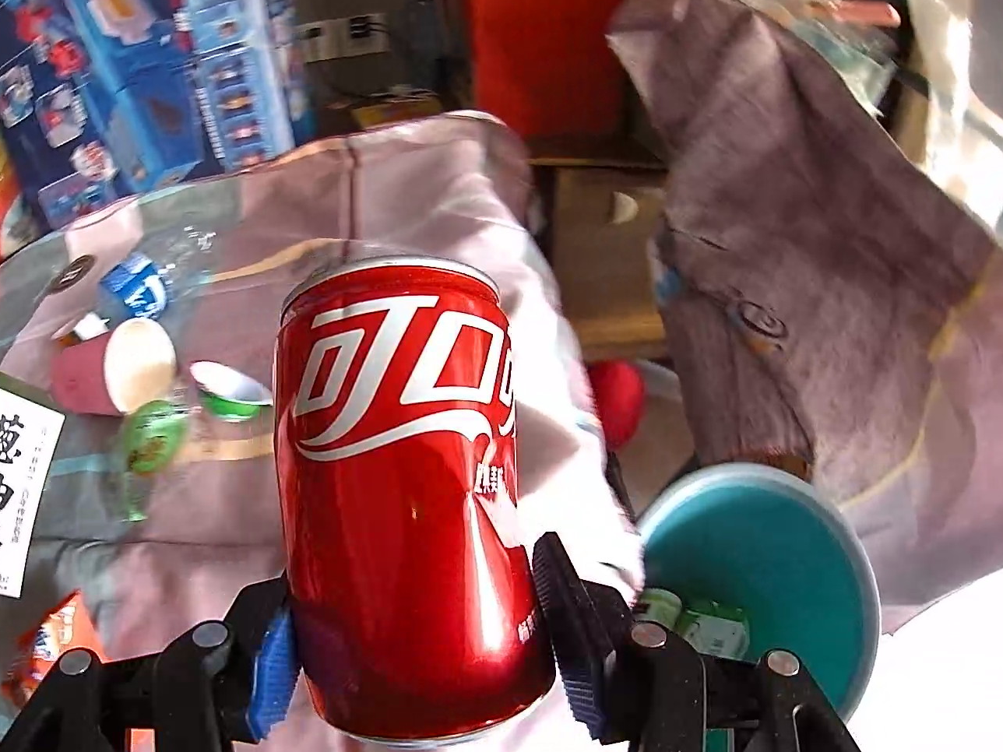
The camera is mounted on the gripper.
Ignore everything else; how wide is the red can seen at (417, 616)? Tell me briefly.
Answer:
That'd be about 4.6 centimeters.
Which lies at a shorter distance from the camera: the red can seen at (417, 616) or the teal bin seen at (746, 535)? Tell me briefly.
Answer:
That's the red can.
